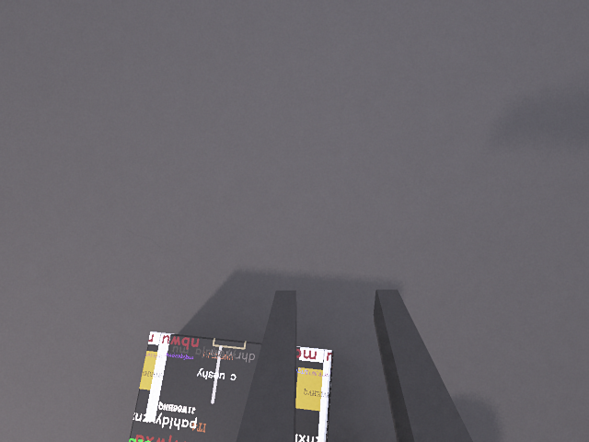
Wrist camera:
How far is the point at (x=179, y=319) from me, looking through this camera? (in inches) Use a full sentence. From the look of it, the point at (x=179, y=319) is 9.2 in from the camera.
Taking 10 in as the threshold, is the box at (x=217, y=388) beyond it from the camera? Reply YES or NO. NO.
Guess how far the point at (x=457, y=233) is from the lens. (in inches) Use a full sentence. The depth of the point at (x=457, y=233) is 9.1 in.
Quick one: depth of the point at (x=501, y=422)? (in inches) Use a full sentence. The depth of the point at (x=501, y=422) is 7.9 in.
